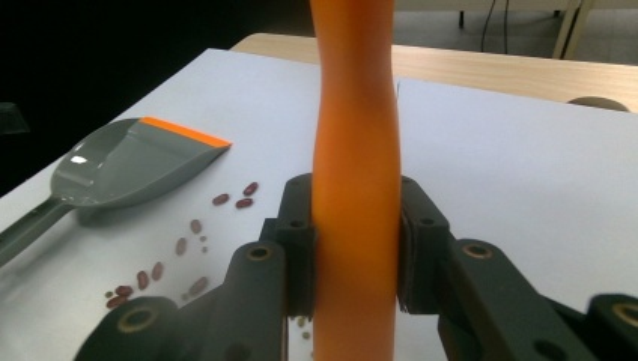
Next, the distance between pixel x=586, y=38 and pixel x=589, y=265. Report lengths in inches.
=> 59in
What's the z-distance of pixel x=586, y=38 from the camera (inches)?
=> 50in
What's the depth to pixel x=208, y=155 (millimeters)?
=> 343mm
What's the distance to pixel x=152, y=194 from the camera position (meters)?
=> 0.33m
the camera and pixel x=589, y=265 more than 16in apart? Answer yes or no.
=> no
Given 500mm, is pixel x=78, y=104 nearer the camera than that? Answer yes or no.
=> no
